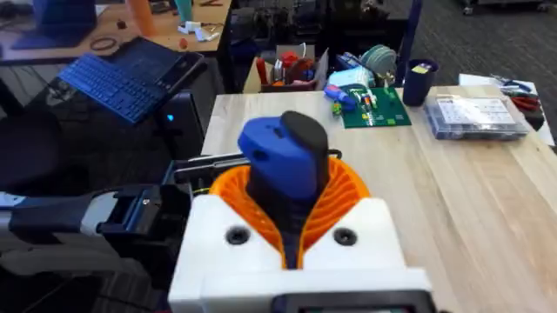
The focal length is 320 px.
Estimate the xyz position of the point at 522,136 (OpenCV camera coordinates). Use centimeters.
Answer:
(56.0, -3.7, 74.1)

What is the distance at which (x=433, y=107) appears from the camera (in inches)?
32.04

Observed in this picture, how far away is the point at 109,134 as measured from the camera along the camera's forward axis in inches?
77.82

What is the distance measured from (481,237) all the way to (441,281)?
0.12 m

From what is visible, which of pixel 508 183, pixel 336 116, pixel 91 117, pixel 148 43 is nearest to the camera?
pixel 508 183

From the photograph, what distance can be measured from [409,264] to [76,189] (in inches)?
66.10

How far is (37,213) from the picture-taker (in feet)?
1.18

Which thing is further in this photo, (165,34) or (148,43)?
(165,34)

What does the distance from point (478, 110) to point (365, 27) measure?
1705 mm

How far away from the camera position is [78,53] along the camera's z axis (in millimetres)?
1222

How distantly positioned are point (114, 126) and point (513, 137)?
2.07 m

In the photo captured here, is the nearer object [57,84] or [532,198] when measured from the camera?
[532,198]

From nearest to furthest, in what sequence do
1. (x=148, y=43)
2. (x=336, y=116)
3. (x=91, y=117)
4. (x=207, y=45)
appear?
(x=336, y=116) → (x=148, y=43) → (x=207, y=45) → (x=91, y=117)

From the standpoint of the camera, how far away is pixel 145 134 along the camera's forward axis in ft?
6.43

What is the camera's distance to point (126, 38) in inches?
51.21

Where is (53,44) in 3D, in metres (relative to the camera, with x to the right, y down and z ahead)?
(-0.914, -0.430, 1.269)

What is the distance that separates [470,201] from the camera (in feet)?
2.01

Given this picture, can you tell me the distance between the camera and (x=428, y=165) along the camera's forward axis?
2.251 feet

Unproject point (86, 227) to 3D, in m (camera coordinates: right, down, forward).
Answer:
(-0.214, 0.083, 0.348)

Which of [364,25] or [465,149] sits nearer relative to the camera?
[465,149]

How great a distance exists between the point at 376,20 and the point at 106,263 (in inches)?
91.40

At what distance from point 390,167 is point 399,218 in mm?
133

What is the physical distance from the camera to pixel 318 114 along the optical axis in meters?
0.84
